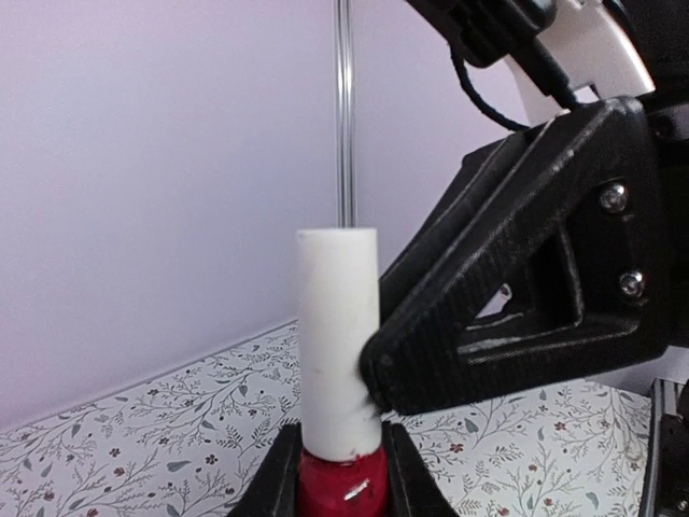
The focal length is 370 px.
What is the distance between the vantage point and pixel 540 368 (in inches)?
2.70

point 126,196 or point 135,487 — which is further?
point 126,196

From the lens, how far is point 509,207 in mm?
65

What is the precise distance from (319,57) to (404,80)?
20.1 centimetres

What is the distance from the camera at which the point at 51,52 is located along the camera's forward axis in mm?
367

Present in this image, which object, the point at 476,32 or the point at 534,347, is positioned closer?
the point at 534,347

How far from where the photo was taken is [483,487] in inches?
13.56

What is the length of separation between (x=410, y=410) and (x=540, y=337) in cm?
3.4

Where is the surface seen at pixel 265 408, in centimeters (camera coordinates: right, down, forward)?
(-11.2, 23.0, 50.5)

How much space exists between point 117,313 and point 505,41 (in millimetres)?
628

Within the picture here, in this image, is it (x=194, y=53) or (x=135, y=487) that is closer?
(x=135, y=487)

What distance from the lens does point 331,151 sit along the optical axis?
0.825 metres

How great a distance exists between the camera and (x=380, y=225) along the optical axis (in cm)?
83.5

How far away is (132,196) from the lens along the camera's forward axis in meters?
0.519

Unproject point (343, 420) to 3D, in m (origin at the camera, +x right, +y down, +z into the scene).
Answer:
(0.001, 0.030, 0.062)

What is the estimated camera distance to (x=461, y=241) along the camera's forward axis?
0.069m

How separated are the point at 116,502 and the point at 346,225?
0.728m
